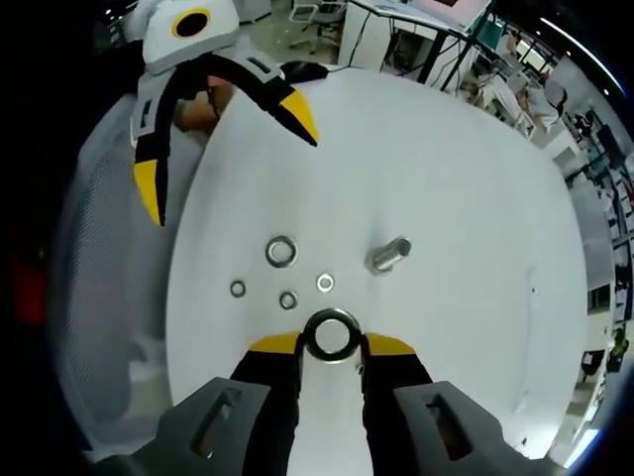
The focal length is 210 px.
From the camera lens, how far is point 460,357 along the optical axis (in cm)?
20.1

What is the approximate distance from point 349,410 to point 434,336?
5.16 inches

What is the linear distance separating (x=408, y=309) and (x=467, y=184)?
0.23 meters

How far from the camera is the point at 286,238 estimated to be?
227 millimetres

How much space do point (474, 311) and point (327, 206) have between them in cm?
24.1

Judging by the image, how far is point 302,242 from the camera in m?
0.23

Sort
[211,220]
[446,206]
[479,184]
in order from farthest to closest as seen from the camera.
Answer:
1. [479,184]
2. [446,206]
3. [211,220]

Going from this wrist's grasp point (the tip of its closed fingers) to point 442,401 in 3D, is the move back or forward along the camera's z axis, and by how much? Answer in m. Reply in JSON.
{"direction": "back", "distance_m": 0.081}

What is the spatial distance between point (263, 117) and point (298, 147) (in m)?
0.09

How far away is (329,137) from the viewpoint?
0.28 meters

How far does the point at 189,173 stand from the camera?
242 mm

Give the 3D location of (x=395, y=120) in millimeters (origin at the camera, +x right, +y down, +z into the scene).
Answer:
(122, -208, 300)

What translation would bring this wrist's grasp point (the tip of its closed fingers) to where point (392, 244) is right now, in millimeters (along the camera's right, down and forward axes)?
(53, -60, 45)

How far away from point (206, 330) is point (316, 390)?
0.14 m

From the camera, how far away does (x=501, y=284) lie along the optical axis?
9.21 inches

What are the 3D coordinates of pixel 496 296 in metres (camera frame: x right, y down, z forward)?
(0.258, 0.080, 0.228)

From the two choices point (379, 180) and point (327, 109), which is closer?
point (379, 180)

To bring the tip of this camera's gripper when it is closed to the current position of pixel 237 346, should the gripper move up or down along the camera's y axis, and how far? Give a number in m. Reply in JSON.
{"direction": "down", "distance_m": 0.049}

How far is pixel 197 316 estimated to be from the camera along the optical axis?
19.5cm

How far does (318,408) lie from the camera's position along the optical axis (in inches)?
6.99

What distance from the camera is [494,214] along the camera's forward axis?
267 mm

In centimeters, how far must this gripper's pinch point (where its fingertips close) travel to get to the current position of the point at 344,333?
8.7

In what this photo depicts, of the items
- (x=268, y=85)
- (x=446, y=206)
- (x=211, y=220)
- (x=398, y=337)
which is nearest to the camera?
(x=268, y=85)

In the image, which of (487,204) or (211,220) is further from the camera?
(487,204)

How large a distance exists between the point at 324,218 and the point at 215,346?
0.19m

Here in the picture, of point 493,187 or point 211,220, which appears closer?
point 211,220

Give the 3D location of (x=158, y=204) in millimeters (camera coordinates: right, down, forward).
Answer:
(-116, -27, 111)
